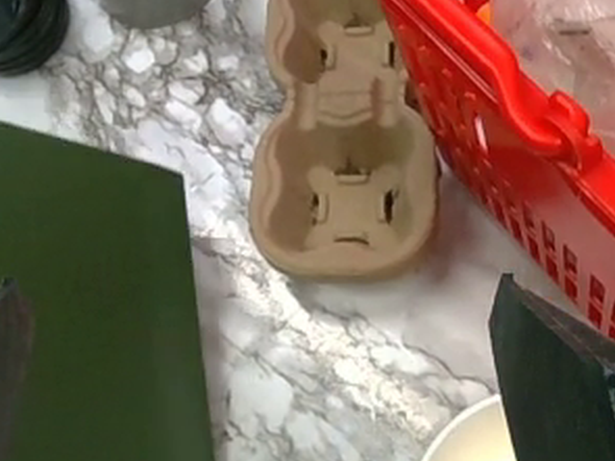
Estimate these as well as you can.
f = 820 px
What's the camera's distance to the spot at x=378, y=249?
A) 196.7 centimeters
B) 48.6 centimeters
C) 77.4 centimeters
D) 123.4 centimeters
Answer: B
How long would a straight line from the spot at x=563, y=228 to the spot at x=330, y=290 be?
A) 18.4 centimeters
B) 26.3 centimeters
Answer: A
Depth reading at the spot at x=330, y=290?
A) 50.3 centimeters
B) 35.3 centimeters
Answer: A
